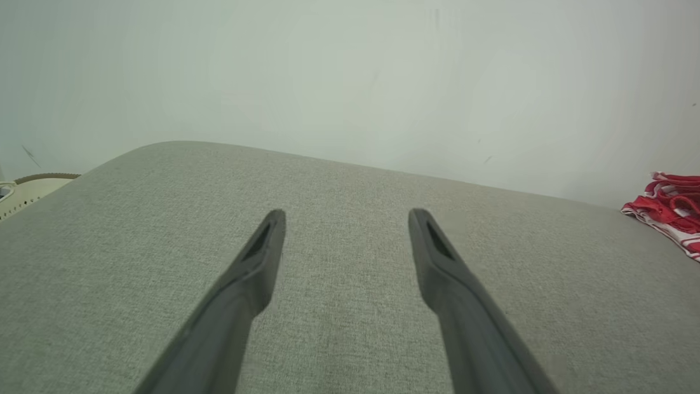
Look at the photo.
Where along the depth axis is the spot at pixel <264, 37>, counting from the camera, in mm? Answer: 538 mm
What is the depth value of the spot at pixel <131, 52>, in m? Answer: 0.541 m
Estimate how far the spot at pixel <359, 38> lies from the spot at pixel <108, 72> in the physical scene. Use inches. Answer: 18.5 in
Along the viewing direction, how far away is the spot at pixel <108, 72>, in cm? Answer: 55.3 cm
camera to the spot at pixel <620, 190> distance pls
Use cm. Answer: 66.4 cm
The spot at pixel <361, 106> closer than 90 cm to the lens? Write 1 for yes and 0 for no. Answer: 1
